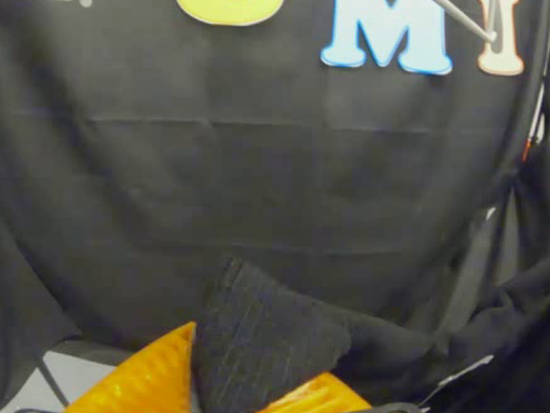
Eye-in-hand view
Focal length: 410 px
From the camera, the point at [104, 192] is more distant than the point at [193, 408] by 85 centimetres.
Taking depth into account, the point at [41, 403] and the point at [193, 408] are 125 centimetres apart.
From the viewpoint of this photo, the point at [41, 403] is 93 centimetres away.
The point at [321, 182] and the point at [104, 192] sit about 56 centimetres from each other.
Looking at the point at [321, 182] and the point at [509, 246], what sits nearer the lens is the point at [321, 182].
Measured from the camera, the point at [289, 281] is 112 centimetres away.
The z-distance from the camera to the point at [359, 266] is 114 centimetres.
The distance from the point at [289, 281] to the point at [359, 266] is 21 centimetres.
